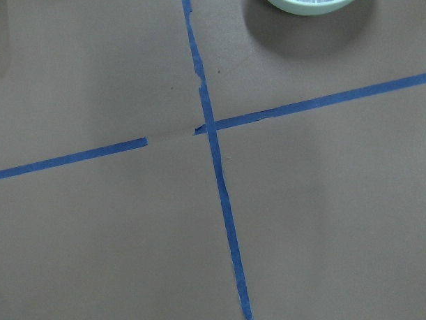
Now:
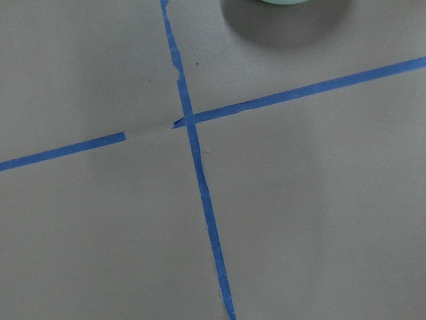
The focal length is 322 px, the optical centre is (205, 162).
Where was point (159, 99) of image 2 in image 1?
[181, 106]
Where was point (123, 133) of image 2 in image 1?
[144, 138]
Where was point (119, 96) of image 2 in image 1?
[142, 102]
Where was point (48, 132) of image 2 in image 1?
[71, 136]
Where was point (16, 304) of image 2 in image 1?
[36, 305]
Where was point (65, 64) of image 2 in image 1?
[89, 70]
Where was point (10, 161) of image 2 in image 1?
[33, 164]
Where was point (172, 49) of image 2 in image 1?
[195, 57]
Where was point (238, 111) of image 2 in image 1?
[259, 119]
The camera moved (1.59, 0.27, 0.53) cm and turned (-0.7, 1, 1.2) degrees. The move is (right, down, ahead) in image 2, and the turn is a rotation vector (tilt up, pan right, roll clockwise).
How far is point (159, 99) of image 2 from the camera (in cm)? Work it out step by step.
In image 1: (181, 106)
Lens distortion: small
Without the rotation = (181, 106) rotated by (0.7, -1, -1.2) degrees = (174, 102)
Parallax in x = 174 - 159 = 15 px
Pixels from centre = 174 - 205 = -31 px
Depth = (focal length · move right - pixels from centre · move ahead) / parallax = (322 · 1.59 - (-31) · 0.53) / 15 = (511.98 - (-16.43)) / 15 = 528.41 / 15 = 35.2 cm
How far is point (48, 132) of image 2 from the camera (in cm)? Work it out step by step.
In image 1: (71, 136)
Lens distortion: small
Without the rotation = (71, 136) rotated by (0.7, -1, -1.2) degrees = (64, 135)
Parallax in x = 64 - 48 = 16 px
Pixels from centre = 64 - 205 = -141 px
Depth = (focal length · move right - pixels from centre · move ahead) / parallax = (322 · 1.59 - (-141) · 0.53) / 16 = (511.98 - (-74.73)) / 16 = 586.71 / 16 = 36.7 cm
